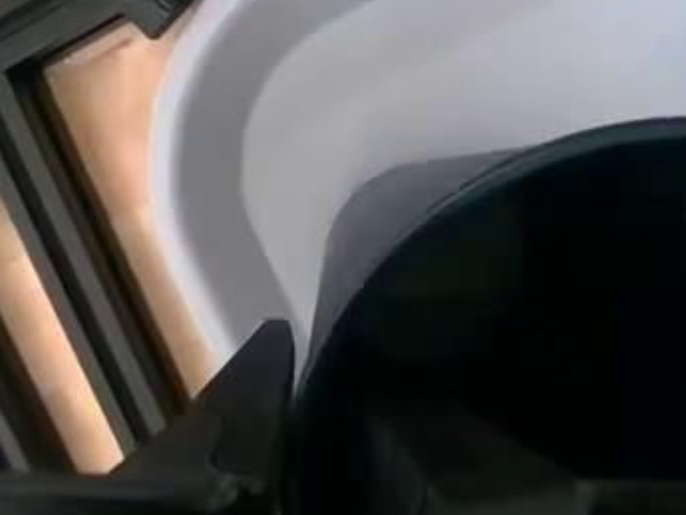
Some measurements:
What's the camera's distance to the point at (134, 114)? (Unit: cm) A rough figure will do. Leave out the unit.
Answer: 19
Estimate how far from the lens the point at (512, 44) is. (Unit: cm) A rough figure will do. Leave out the unit.
Answer: 17
Distance of the point at (122, 402) relative to the point at (217, 243)? (Unit: cm) A rough figure will do. Leave out the unit.
Answer: 6
What distance separates the point at (122, 402) from the camera? (Unit: cm) A rough figure will do. Leave out the unit.
Answer: 19
Along the viewing direction, how far away is the point at (171, 148)? (Unit: cm) A rough figure will do. Leave out the unit.
Answer: 17
Taking 41 centimetres as the threshold, is the point at (217, 243) beyond it from the camera? Answer yes or no.
Answer: No
Which is nearer in depth, the point at (378, 502) or the point at (54, 96)?
Answer: point at (378, 502)
